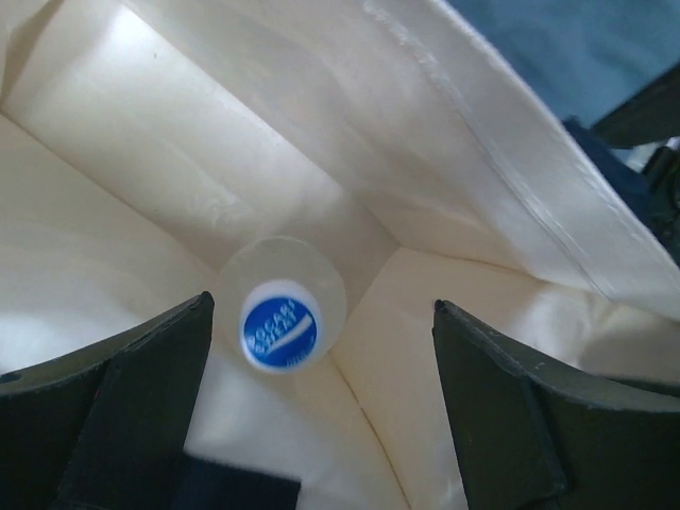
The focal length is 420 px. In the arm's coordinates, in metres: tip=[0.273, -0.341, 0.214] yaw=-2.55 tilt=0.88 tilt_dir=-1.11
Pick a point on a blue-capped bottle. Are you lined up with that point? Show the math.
Blue-capped bottle: pixel (279, 291)
Where the gripper would land if lowered straight down: (322, 307)
Offset right in the image ≈ -0.015 m
Offset up in the image ≈ 0.006 m
Image right, in the arm's axes = (cos(yaw), sin(yaw)) = (cos(-2.55), sin(-2.55)) = (-0.830, -0.558)
Image up, in the arm's axes = (-sin(yaw), cos(yaw)) = (0.558, -0.830)
Move = offset right × image right + offset up × image up = -0.015 × (-0.830, -0.558) + 0.006 × (0.558, -0.830) = (0.016, 0.003) m
Goal = tip + move = (0.273, -0.341) + (0.016, 0.003) = (0.289, -0.338) m
Length of the move = √(0.016² + 0.003²) = 0.016 m
Lined up (within 0.02 m)? 0.016 < 0.02, so yes
